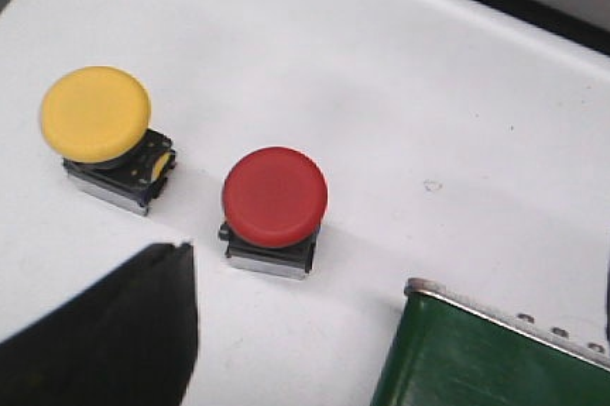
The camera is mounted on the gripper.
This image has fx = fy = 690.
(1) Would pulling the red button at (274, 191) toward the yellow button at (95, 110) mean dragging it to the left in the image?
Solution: yes
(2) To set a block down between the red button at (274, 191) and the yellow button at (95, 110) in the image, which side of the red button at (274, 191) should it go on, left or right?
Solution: left
